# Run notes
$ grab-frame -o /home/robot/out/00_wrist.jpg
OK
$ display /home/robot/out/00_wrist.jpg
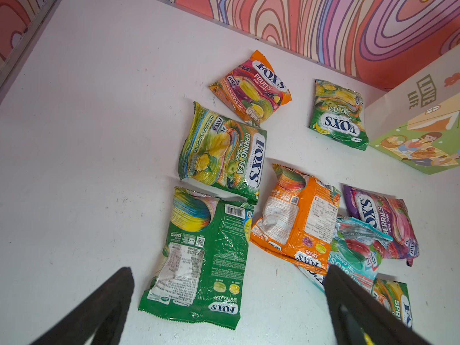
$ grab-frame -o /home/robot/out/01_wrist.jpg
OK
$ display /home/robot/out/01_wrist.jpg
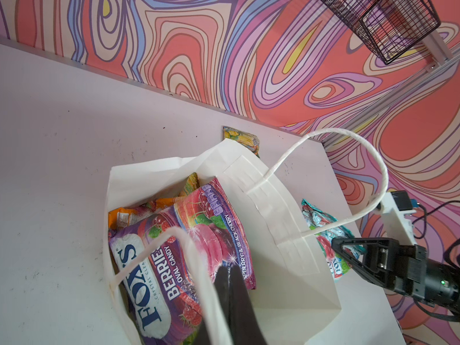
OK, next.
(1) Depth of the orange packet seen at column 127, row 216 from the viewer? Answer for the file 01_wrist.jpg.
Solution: Around 23.2 cm.
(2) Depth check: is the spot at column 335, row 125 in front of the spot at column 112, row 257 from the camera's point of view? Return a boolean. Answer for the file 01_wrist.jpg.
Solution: False
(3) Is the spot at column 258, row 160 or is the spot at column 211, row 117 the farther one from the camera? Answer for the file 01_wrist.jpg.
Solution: The spot at column 211, row 117.
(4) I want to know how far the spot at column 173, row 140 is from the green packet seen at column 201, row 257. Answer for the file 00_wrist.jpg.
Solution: Around 18.6 cm.
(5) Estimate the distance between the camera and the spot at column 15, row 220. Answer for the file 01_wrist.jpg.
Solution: Around 28.4 cm.
